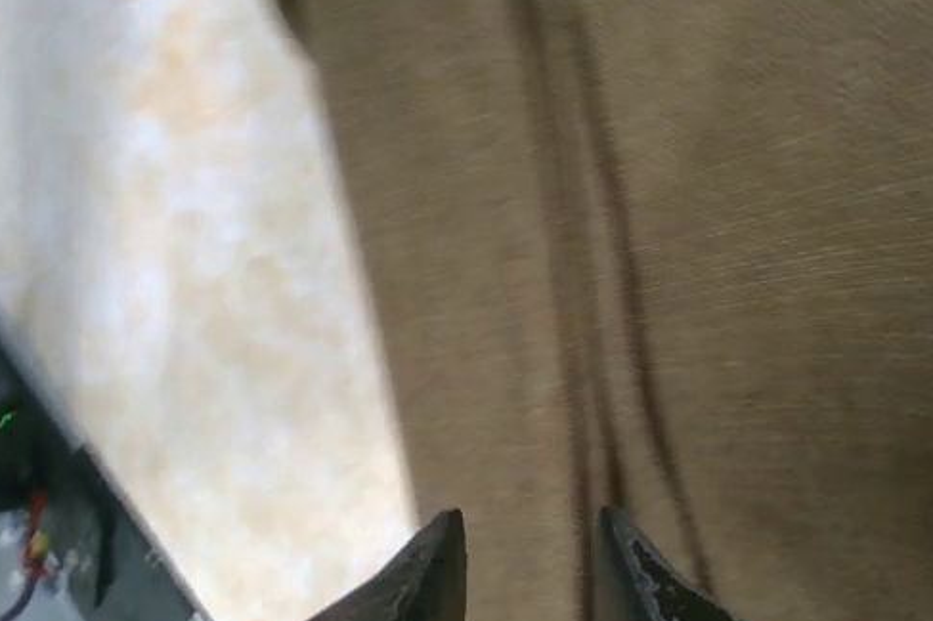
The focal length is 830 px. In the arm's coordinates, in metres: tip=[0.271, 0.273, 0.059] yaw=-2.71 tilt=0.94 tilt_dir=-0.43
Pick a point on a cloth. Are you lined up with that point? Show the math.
Cloth: pixel (712, 165)
Going straight down, the gripper lands at: (656, 478)
Offset right in the picture ≈ 0.011 m
Offset up in the picture ≈ 0.064 m
Picture right, in the arm's axes = (cos(yaw), sin(yaw)) = (cos(-2.71), sin(-2.71)) = (-0.908, -0.418)
Picture up, in the arm's axes = (-sin(yaw), cos(yaw)) = (0.418, -0.908)
Move = offset right × picture right + offset up × picture up = 0.011 × (-0.908, -0.418) + 0.064 × (0.418, -0.908) = (0.017, -0.063) m
Target = tip + move = (0.271, 0.273) + (0.017, -0.063) = (0.288, 0.210) m
Distance to move = √(0.017² + (-0.063)²) = 0.065 m
Lined up (within 0.02 m)? 0.065 ≥ 0.02, so no
